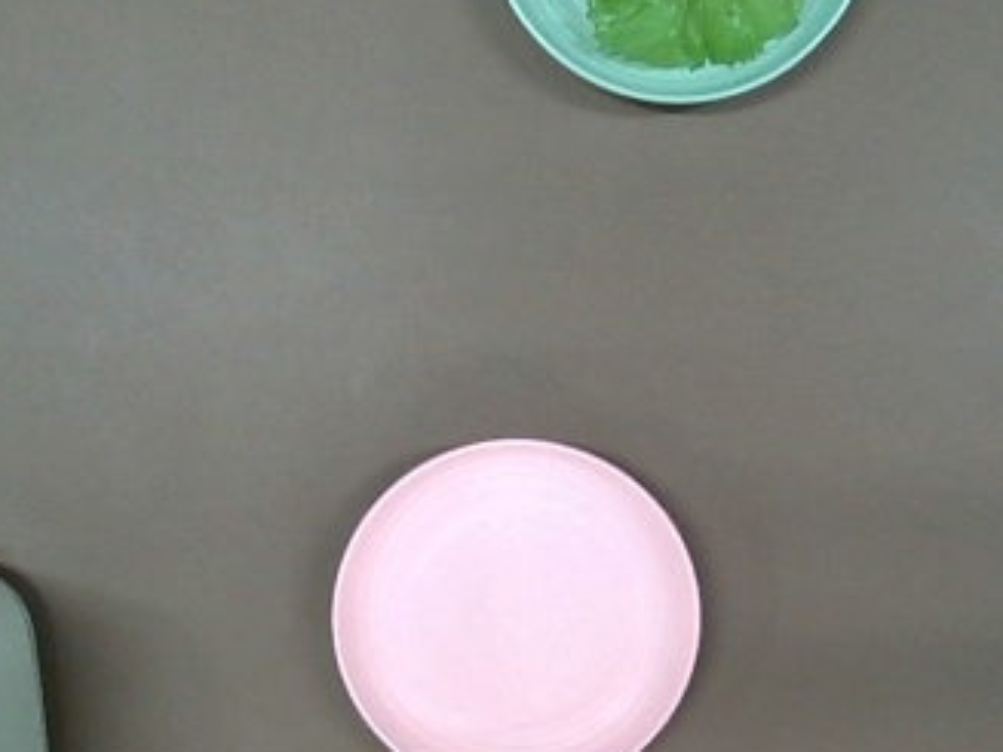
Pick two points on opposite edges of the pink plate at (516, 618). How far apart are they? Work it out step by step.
Real span ≈ 20.0 cm
Edge pixels: (332, 618), (700, 618)
Span in the image = 700 - 332 = 368 px
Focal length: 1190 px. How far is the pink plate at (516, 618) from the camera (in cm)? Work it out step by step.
Depth = focal length × real span / span in the image = 1190 × 20.0 / 368 = 64.7 cm
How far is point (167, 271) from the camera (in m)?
0.640
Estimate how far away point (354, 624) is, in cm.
65.2
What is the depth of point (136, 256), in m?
0.639
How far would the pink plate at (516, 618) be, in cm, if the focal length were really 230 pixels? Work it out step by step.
Depth = focal length × real span / span in the image = 230 × 20.0 / 368 = 12.5 cm
